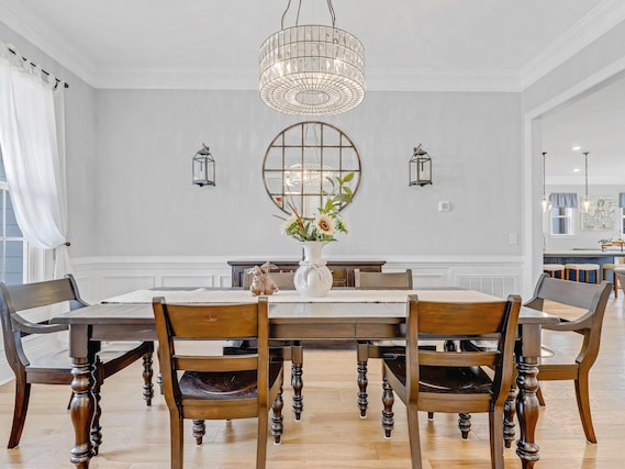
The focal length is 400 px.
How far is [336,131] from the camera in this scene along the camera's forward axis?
13.5 feet

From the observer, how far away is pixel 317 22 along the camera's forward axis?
3.18 metres

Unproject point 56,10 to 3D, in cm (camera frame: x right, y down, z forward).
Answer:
(-191, -168, 298)

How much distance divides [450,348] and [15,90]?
3483mm

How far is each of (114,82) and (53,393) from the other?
2.95 m

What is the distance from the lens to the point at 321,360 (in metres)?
3.40

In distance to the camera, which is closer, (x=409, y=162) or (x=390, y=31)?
(x=390, y=31)

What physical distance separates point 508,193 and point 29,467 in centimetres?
433

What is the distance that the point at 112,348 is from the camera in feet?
7.40

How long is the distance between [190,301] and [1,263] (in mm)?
1997

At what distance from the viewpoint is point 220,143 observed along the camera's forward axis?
411cm

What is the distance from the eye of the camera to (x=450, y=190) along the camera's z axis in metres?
4.17

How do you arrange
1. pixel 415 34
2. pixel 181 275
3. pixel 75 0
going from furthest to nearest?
pixel 181 275 > pixel 415 34 > pixel 75 0

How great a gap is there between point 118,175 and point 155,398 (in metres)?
2.42

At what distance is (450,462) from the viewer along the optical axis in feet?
6.24

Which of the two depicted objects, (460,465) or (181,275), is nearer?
(460,465)

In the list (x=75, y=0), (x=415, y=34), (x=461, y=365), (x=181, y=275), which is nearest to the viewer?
(x=461, y=365)

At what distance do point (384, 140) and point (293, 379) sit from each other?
2.72 meters

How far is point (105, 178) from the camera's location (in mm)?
4060

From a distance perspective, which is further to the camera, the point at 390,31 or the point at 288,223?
the point at 390,31

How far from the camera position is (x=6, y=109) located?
9.14 ft

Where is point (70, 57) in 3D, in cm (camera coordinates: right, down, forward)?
(-220, -161, 363)

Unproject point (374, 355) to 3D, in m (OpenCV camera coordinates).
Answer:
(0.34, 0.67, 2.25)
